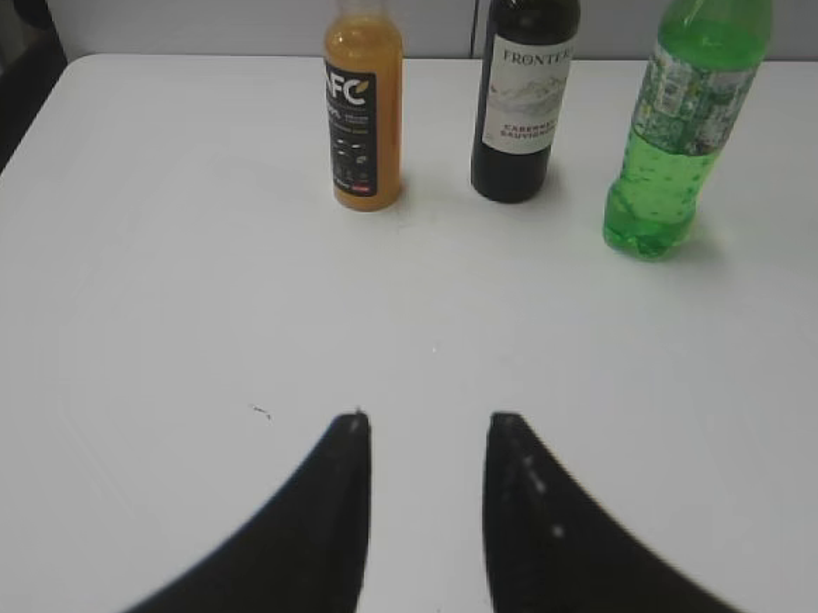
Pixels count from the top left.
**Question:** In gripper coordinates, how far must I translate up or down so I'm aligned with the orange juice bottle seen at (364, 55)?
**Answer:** up 5.4 cm

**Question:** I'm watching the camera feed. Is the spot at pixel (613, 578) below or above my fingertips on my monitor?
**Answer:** below

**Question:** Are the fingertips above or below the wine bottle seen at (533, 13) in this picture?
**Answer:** below

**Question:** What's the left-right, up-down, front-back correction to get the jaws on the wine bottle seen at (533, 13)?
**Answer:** right 6.9 cm, up 7.9 cm, forward 35.9 cm

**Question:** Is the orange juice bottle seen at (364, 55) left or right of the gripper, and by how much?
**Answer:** left 3.6 cm

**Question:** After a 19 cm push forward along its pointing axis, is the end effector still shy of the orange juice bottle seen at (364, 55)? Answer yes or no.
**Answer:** yes

